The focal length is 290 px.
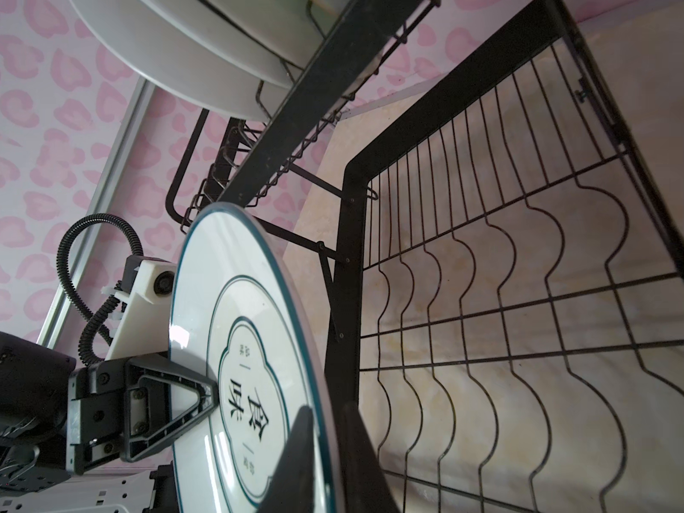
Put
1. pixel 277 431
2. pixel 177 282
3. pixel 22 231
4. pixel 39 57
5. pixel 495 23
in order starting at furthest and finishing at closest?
pixel 22 231, pixel 39 57, pixel 495 23, pixel 177 282, pixel 277 431

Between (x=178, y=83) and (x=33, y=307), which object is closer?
(x=178, y=83)

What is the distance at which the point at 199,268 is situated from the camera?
175 mm

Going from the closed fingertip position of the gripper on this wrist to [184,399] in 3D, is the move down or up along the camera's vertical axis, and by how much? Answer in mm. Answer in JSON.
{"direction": "down", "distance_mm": 43}

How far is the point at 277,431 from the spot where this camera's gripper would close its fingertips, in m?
0.051

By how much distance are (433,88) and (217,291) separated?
0.321 metres

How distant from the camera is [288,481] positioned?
2.49 inches

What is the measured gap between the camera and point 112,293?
24.2 centimetres

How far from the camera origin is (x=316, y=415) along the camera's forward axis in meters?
0.075

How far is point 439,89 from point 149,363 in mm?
385

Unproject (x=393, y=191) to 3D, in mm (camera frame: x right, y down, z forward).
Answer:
(74, -89, 431)

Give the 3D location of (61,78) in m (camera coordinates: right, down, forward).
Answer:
(-0.537, -0.317, 0.515)

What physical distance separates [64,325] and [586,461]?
844mm

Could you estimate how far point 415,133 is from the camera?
1.280 feet

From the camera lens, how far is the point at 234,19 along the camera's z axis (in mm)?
105

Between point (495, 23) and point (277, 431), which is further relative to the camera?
point (495, 23)

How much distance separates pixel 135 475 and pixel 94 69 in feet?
2.276

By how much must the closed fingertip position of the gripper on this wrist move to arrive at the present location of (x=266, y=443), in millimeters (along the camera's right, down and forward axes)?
(-32, 36, 45)

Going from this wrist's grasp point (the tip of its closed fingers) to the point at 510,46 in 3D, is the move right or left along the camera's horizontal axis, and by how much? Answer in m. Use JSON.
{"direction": "right", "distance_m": 0.172}

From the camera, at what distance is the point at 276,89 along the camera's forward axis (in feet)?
0.474

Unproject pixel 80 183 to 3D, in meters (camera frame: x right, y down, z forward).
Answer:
(-0.545, -0.142, 0.561)

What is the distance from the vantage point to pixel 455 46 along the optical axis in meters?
0.425

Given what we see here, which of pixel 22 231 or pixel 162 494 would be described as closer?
pixel 162 494

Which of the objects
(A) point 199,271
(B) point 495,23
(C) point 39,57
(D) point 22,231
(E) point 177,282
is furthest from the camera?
(D) point 22,231

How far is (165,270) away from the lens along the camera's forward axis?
23.3 centimetres

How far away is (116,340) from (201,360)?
8.2 cm

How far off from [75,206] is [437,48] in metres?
0.737
